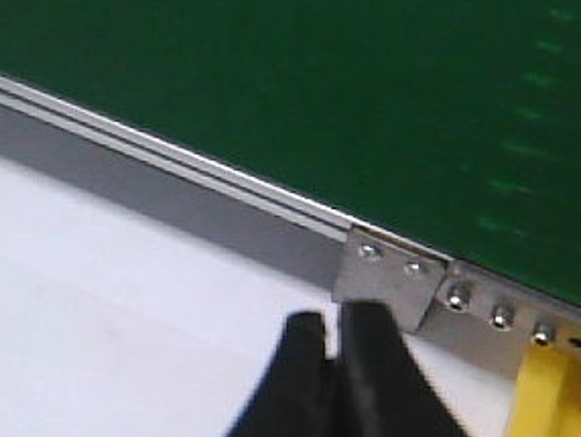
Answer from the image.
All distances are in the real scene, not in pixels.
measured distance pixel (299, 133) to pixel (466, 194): 0.06m
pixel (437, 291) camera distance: 0.33m
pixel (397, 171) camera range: 0.32m
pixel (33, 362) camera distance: 0.36m
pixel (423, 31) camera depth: 0.35m
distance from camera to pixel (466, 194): 0.32m
